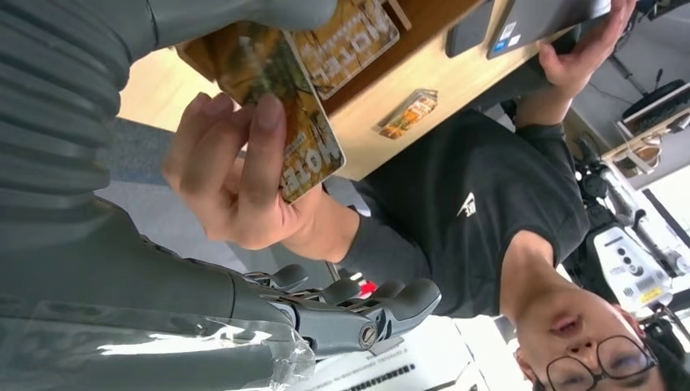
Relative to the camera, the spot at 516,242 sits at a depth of 567 mm.
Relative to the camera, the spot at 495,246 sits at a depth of 566 mm.
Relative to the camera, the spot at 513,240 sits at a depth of 567 mm.
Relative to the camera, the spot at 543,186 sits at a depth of 600 mm.
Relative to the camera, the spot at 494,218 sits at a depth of 575 mm.
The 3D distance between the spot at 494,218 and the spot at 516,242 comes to 51 mm.
